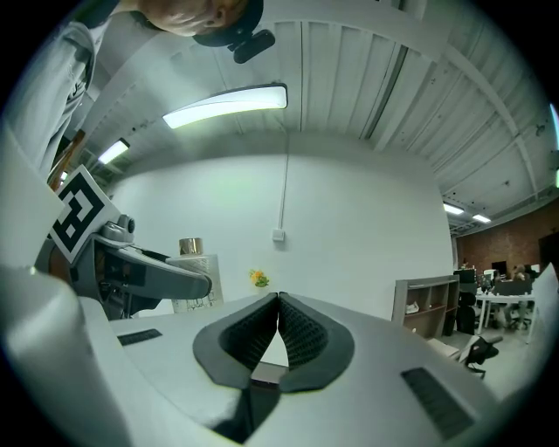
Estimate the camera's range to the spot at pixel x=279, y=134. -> 1.34 m
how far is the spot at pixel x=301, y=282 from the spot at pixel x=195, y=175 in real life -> 1.55 m
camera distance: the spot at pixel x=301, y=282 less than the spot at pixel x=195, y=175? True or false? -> true
